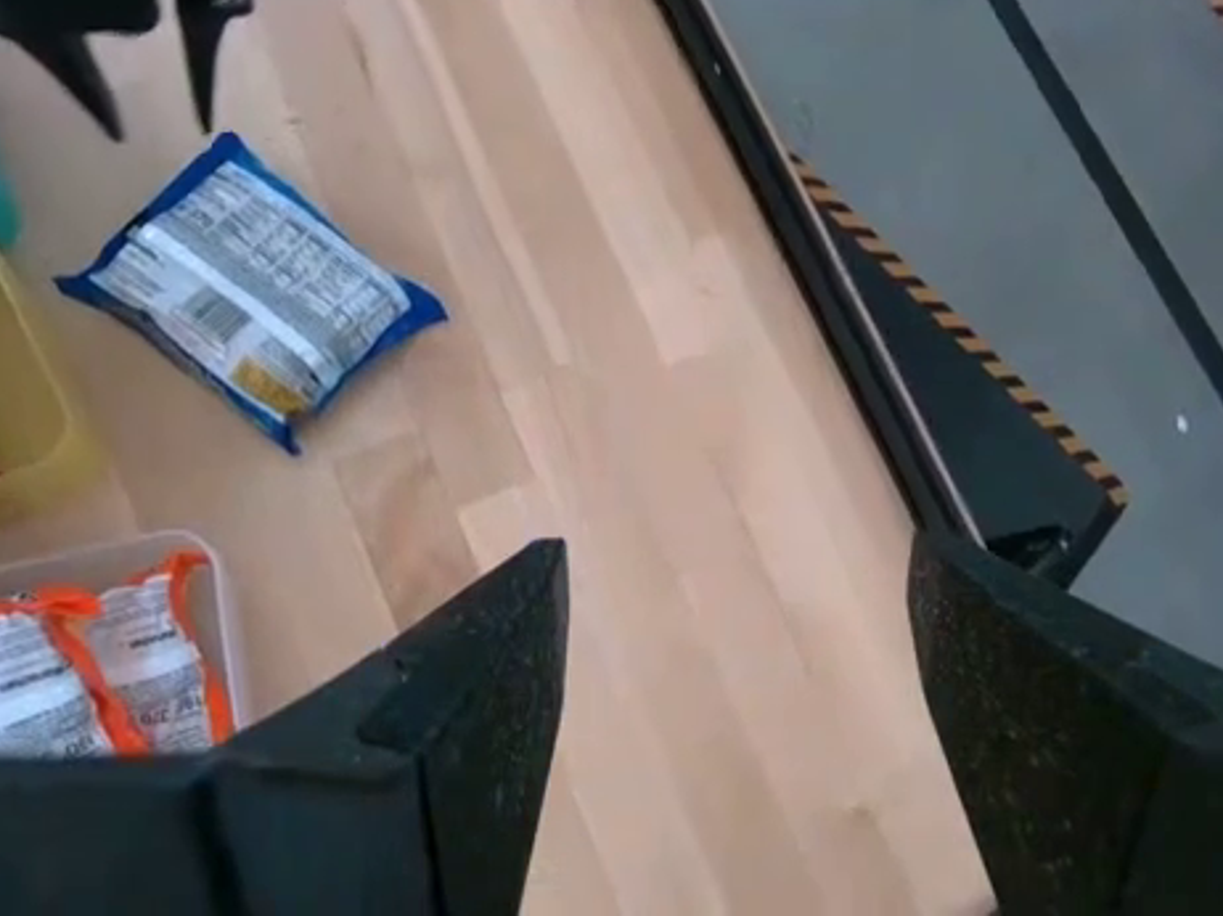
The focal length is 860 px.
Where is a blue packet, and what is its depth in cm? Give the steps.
Position in the image: (228, 271)
Edge pixels: (191, 373), (319, 214)
Size in the image = sqrt((319 - 191)**2 + (373 - 214)**2) = 204 px
True size ~ 10.1 cm
Depth = focal length * true size / size in the image = 860 * 10.1 / 204 = 42.6 cm
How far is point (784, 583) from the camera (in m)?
0.483
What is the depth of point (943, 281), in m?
1.604
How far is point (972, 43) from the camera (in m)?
1.790
